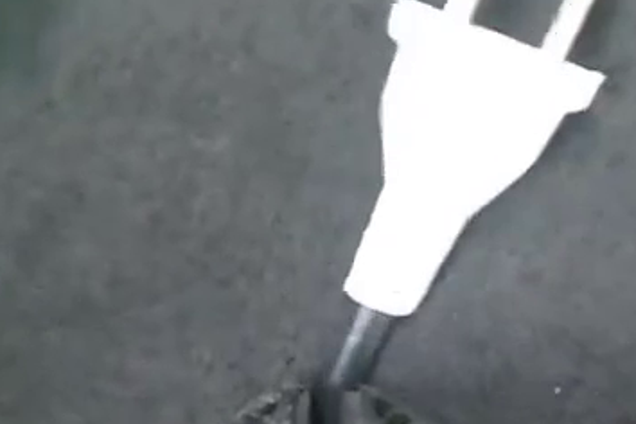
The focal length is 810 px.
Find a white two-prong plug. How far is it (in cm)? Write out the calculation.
Position in the image: (477, 99)
Endpoints: (390, 35), (535, 159)
Span in the image = sqrt((535 - 390)**2 + (159 - 35)**2) = 191 px
True span ~ 2.4 cm
Distance = focal length * true span / span in the image = 810 * 2.4 / 191 = 10.2 cm
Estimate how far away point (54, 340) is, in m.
0.12
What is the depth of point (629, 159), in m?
0.11
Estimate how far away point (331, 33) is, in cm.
10.5
